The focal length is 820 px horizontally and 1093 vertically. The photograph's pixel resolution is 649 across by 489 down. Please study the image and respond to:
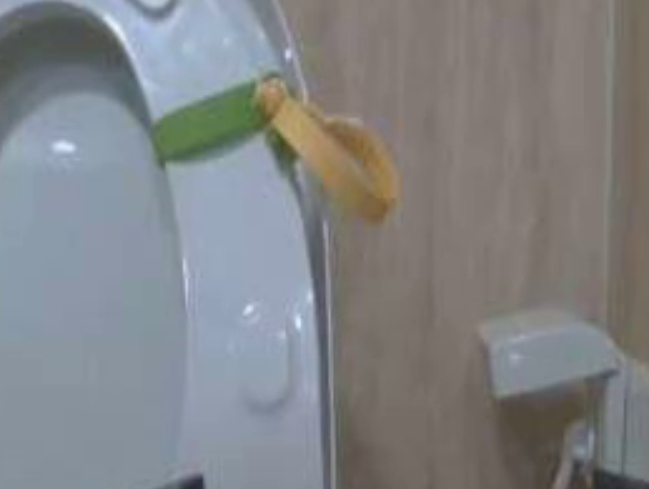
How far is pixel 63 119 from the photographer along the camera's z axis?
0.566 meters

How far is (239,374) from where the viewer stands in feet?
1.565

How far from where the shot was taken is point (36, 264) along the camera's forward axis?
21.80 inches

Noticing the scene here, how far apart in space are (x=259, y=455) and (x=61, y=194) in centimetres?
20.5

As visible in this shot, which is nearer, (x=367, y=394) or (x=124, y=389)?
(x=124, y=389)

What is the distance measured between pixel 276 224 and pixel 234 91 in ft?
0.230

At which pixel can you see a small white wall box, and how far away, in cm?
[567,374], 66.8 cm

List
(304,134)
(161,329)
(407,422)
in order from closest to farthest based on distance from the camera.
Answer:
(304,134) → (161,329) → (407,422)

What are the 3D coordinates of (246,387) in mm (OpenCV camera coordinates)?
(-45, 63, 475)

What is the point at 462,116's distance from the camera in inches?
31.83

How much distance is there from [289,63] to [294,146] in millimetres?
67

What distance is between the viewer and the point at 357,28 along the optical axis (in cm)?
81.4

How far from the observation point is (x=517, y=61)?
81.0cm

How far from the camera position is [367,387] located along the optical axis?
79.8 centimetres

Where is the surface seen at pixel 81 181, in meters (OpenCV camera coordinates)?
(-0.166, -0.032, 0.560)

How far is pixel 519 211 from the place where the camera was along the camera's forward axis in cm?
80.3

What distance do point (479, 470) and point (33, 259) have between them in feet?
1.487

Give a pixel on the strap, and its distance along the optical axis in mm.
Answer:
[289, 134], 495 mm

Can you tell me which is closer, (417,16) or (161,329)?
(161,329)
